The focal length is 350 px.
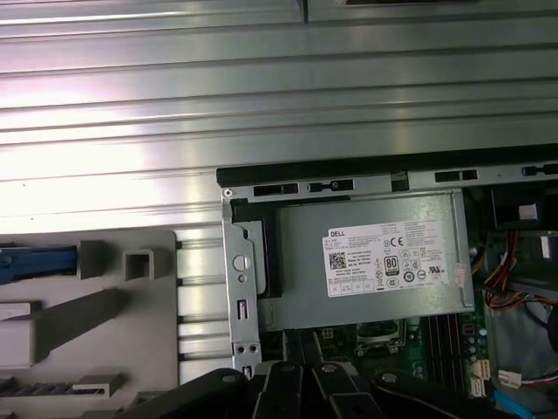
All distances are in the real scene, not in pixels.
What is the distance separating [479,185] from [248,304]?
161 millimetres

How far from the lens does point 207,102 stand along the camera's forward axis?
0.381m

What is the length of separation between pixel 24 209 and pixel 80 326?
167mm

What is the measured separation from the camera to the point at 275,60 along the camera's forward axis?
15.20 inches

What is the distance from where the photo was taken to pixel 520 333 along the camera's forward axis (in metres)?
0.373

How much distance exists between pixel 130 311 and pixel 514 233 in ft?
1.273

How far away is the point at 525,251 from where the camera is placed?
366mm

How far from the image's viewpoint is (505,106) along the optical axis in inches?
15.42

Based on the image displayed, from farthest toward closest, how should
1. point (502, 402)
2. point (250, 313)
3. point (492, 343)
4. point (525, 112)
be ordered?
point (525, 112) → point (492, 343) → point (502, 402) → point (250, 313)

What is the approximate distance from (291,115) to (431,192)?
20.8cm

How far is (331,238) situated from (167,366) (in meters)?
0.252

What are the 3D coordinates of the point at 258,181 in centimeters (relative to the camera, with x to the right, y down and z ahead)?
(-1.2, -2.0, 20.8)

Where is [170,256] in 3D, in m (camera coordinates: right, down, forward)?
(-0.115, 0.044, 0.366)

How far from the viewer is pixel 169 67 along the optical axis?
38.2cm

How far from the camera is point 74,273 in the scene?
32.5 cm

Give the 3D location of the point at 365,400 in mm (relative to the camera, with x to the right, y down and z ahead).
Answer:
(22, 48, 89)

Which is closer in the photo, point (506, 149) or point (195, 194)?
point (506, 149)

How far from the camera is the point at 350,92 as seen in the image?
0.387 metres

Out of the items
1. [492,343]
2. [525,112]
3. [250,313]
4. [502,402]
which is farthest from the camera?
[525,112]

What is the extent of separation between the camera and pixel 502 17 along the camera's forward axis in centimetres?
39.7

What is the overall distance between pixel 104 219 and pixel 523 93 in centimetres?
49.4

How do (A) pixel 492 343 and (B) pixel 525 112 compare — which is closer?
(A) pixel 492 343

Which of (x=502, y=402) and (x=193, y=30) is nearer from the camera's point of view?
(x=502, y=402)
